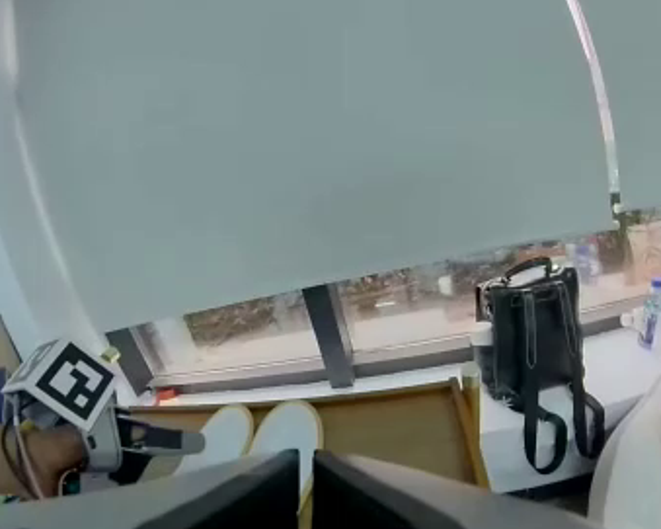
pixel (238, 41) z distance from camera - 639 mm
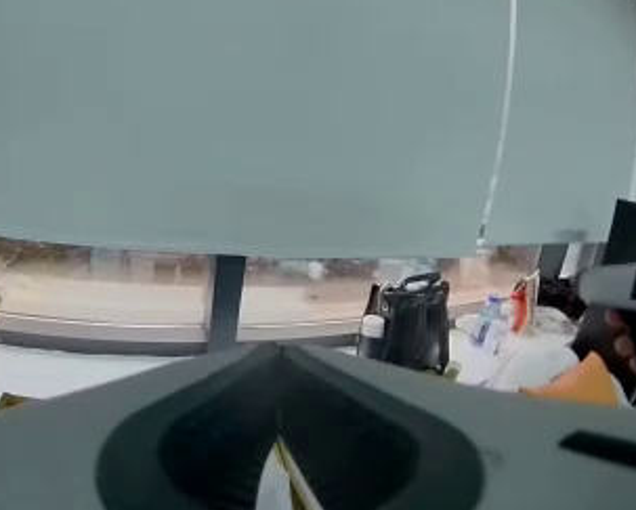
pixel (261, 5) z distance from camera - 531 mm
